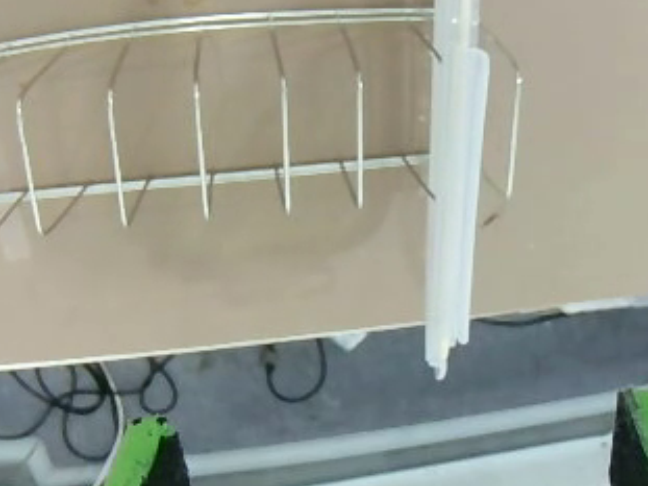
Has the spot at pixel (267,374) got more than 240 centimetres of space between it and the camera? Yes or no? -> No
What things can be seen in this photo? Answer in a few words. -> wire rack, long white object, table, cables, green-and-black gripper tips
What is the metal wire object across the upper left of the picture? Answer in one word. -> rack
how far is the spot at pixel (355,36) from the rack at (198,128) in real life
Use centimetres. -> 10.1 centimetres
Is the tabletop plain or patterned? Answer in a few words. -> mostly plain beige-brown
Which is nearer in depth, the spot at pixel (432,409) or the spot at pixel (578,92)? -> The spot at pixel (578,92)
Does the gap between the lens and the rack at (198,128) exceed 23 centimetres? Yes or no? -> Yes
